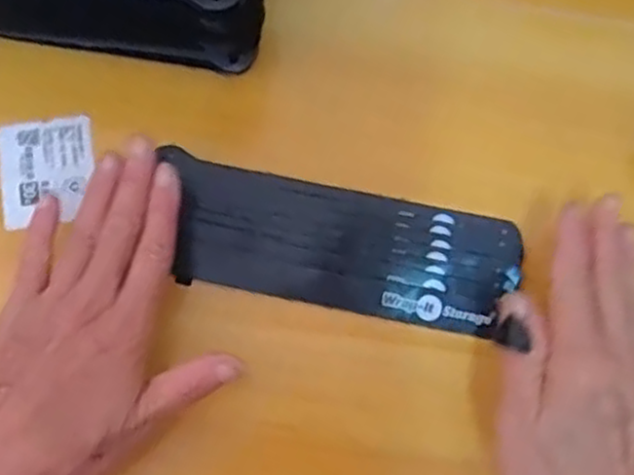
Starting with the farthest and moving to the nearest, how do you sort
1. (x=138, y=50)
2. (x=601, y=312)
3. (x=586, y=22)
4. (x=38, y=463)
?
1. (x=586, y=22)
2. (x=138, y=50)
3. (x=601, y=312)
4. (x=38, y=463)

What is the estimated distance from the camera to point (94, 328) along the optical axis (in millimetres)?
325

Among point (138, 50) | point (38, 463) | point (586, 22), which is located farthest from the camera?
point (586, 22)

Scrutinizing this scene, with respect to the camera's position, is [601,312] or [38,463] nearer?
[38,463]

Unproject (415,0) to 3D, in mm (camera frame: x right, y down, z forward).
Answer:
(61, -146, 456)

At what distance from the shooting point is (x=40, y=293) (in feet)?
1.103

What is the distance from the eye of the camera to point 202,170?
391 millimetres

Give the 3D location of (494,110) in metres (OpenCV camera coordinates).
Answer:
(0.102, -0.073, 0.425)

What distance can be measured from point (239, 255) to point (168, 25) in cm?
12.3

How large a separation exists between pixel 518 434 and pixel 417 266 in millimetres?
104

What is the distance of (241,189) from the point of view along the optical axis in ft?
1.284

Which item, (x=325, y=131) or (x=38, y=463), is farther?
(x=325, y=131)

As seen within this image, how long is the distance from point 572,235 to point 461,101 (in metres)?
0.121

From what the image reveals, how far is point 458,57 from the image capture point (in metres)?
0.440

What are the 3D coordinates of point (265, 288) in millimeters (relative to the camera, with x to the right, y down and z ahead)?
(-27, 27, 388)

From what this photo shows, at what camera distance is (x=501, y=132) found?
1.374 ft

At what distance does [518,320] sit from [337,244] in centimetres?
10.4

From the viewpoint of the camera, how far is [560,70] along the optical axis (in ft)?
1.395

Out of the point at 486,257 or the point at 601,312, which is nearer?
the point at 601,312

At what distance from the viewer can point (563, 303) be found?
331 millimetres

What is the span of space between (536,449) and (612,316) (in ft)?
0.227

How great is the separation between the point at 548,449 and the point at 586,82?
0.714ft

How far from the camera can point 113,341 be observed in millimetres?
325
